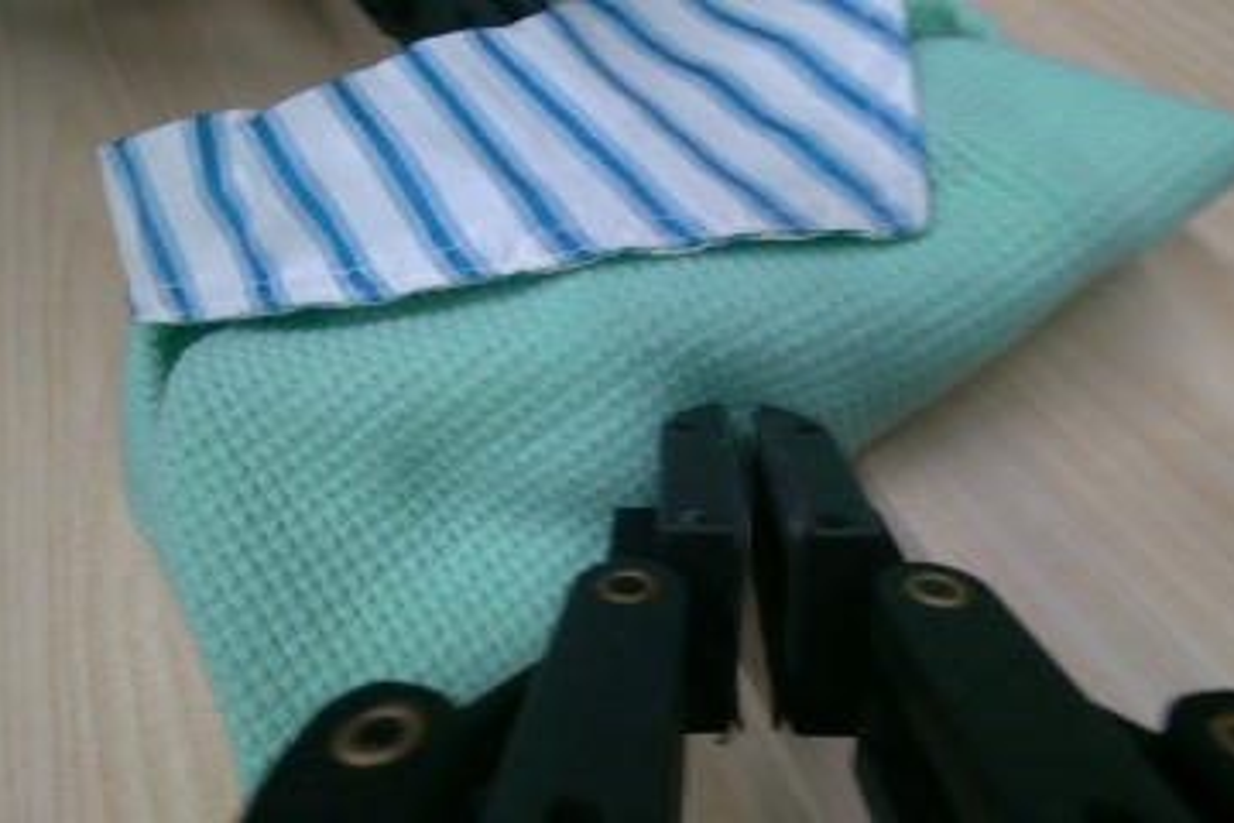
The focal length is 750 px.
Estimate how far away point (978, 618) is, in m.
0.063
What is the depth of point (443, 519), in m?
0.086
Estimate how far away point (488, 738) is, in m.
0.058
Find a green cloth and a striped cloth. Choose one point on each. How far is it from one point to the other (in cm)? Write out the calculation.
Green cloth: at (389, 454), depth ≈ 8.5 cm
Striped cloth: at (618, 128), depth ≈ 10.1 cm
Difference across the image ≈ 5.0 cm
Depth difference = 10.1 - 8.5 = 1.6 cm
Total distance = √(difference across the image² + depth difference²) = √(5.0² + 1.6²) = 5.2 cm
